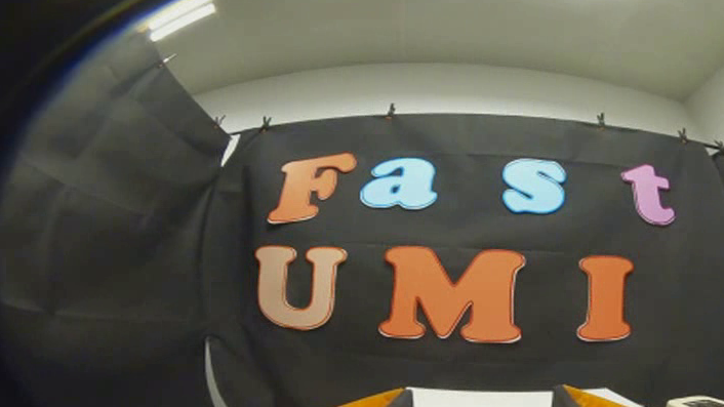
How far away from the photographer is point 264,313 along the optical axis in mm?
956

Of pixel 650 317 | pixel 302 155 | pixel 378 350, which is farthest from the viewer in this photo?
pixel 302 155

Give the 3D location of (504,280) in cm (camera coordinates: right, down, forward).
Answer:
(35.4, 21.8, 74.5)

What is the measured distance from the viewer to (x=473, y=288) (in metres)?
0.77

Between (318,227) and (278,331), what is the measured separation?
0.38m

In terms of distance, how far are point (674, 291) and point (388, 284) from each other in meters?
0.76

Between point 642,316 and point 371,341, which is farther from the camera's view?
point 371,341

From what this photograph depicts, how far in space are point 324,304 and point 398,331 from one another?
23.2 cm

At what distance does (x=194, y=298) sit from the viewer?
3.218 ft

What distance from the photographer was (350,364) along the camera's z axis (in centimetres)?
80.5

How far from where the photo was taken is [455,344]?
2.381ft

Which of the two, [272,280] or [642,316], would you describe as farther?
[272,280]

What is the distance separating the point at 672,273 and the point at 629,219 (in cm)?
20.6

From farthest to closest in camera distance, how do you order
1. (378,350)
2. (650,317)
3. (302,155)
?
(302,155) > (378,350) > (650,317)

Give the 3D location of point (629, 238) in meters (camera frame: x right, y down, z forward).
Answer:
(0.665, 0.074, 0.622)

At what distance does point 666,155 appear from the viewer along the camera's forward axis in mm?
681

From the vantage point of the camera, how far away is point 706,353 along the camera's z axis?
1.213ft

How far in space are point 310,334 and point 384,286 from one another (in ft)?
0.91

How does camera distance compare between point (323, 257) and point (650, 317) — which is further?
point (323, 257)

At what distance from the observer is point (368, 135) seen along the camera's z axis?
1122mm

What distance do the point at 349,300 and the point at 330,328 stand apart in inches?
4.21

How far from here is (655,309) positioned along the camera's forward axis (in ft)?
1.61

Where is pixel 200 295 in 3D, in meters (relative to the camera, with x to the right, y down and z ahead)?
(-0.588, 0.310, 1.008)
